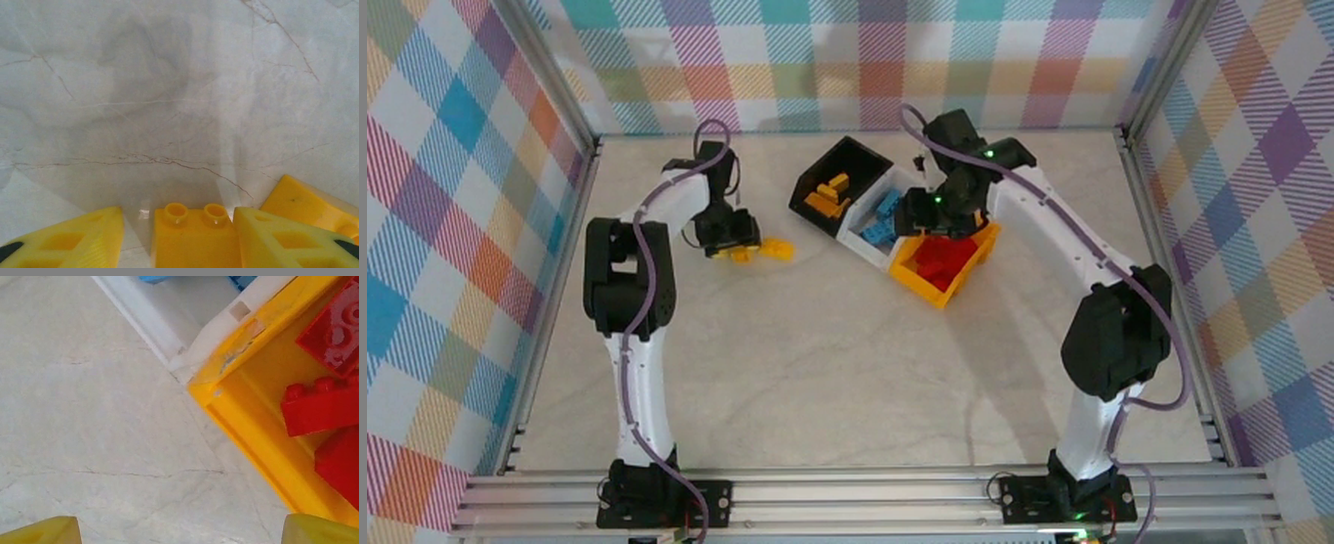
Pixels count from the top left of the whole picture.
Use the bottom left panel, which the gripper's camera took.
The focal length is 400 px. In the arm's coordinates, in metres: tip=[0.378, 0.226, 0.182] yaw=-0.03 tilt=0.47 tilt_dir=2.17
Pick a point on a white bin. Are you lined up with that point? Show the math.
White bin: pixel (128, 281)
Spot straight below the gripper: (246, 431)
Gap right in the picture ≈ -0.064 m
Gap up in the picture ≈ 0.080 m
Picture right, in the arm's axes = (cos(yaw), sin(yaw)) = (cos(-0.03), sin(-0.03)) = (1.000, -0.030)
Picture up, in the arm's axes = (-sin(yaw), cos(yaw)) = (0.030, 1.000)
Move = gap right × picture right + gap up × picture up = -0.064 × (1.000, -0.030) + 0.080 × (0.030, 1.000) = (-0.062, 0.082) m
New position = tip + move = (0.378, 0.226) + (-0.062, 0.082) = (0.316, 0.308) m
Length of the move = √((-0.062)² + 0.082²) = 0.103 m
Lined up (within 0.02 m)? 0.103 ≥ 0.02, so no
